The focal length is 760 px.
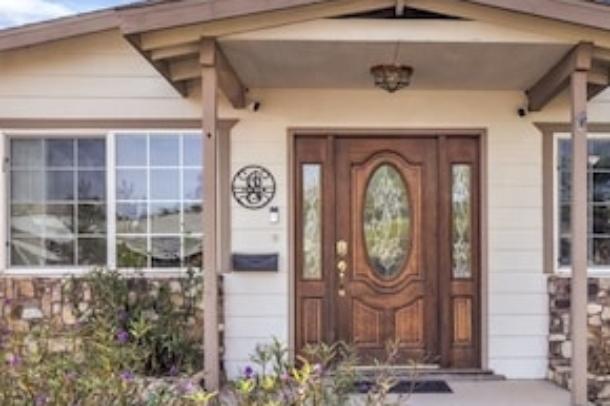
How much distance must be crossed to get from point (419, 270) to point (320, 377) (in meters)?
3.89

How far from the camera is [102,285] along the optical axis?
672 centimetres

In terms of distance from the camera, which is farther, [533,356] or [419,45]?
[533,356]

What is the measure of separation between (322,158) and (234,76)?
117 centimetres

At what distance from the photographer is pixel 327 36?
548 centimetres

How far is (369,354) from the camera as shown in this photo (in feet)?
23.0

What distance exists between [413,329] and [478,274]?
798 millimetres

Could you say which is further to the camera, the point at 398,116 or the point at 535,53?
the point at 398,116

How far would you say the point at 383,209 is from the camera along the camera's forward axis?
23.4ft

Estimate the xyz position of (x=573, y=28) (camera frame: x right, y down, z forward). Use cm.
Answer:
(187, -121, 526)

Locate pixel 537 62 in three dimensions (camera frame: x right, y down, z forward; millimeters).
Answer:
(1819, -1096, 5890)

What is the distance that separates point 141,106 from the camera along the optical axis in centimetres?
714

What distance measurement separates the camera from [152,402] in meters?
3.57

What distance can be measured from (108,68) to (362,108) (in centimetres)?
231

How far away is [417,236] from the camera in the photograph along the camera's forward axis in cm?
708

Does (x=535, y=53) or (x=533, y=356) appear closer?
(x=535, y=53)

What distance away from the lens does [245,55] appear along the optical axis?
599 centimetres

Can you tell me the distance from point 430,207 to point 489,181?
0.59m

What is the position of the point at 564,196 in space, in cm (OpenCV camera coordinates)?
(244, -6, 696)

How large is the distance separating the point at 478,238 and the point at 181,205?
276cm

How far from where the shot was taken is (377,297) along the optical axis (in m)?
7.03
